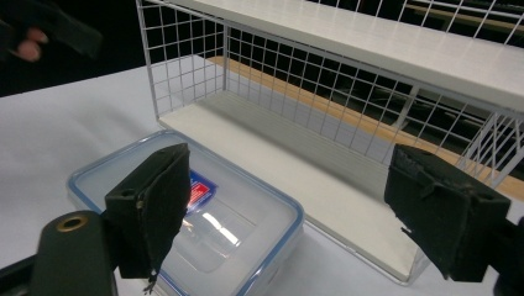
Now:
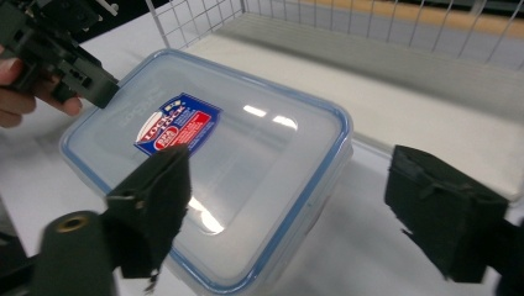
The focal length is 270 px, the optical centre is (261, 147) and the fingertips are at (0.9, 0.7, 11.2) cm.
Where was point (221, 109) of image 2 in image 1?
[217, 185]
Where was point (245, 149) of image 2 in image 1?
[231, 220]
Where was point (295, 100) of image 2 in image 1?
[267, 189]
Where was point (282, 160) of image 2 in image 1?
[256, 232]
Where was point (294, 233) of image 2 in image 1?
[261, 281]
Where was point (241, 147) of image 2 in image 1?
[228, 217]
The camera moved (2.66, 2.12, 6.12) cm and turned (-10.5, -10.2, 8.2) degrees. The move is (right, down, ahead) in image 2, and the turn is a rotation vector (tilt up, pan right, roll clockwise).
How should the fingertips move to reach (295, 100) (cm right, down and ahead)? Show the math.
In image 1: (267, 189)
Lens distortion: small
Corrected for the turn = (267, 189) rotated by (10.5, 10.2, -8.2) degrees = (318, 135)
Disparity in y = 135 - 100 = 35 px
Pixels from centre = 135 - 147 = -12 px
Depth = (focal length * move down - pixels from centre * move ahead) / disparity = (270 * 2.12 - (-12) * 6.12) / 35 = (572.4 - (-73.44)) / 35 = 645.84 / 35 = 18.5 cm
Right of the camera = (x - centre x) * depth / focal length = (295 - 261) * 18.5 / 270 = 2.3 cm
Down from the camera = (y - centre y) * depth / focal length = (100 - 147) * 18.5 / 270 = -3.2 cm
Offset = (right, down, depth) - fingertips = (2.3, -3.2, 18.5) - (0.9, 0.7, 11.2) = (1.4, -3.9, 7.3) cm
Between the fingers? no
